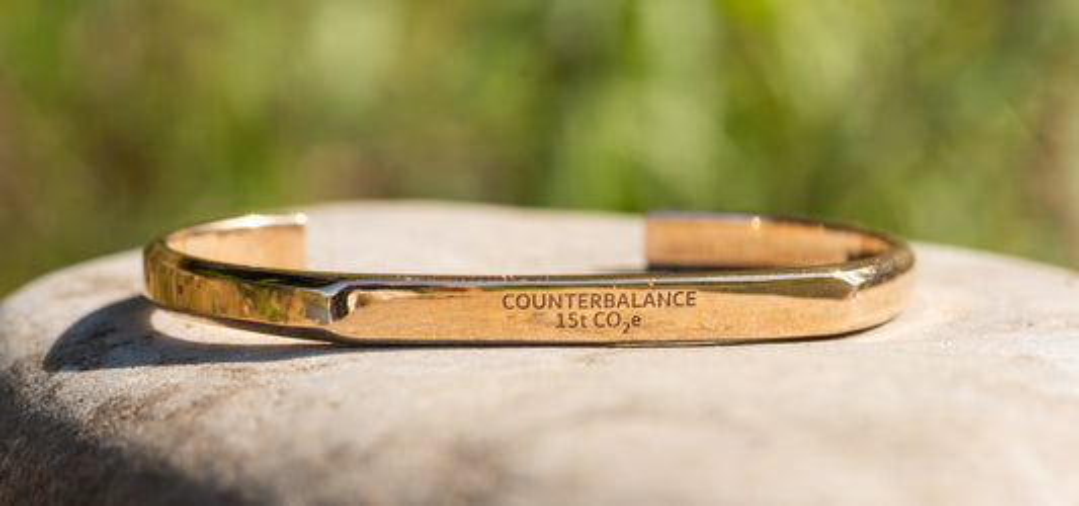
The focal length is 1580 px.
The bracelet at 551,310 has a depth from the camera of 0.13 meters.
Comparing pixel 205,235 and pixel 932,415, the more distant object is pixel 205,235.
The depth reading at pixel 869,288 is 0.13 meters.
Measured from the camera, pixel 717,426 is 0.11 meters away.
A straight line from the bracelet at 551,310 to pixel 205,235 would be 0.05 meters long.
